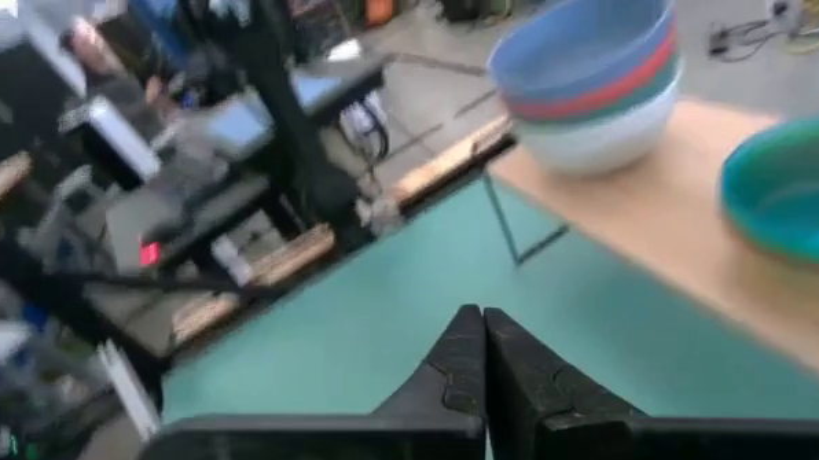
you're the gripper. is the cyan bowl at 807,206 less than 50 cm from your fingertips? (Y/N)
Y

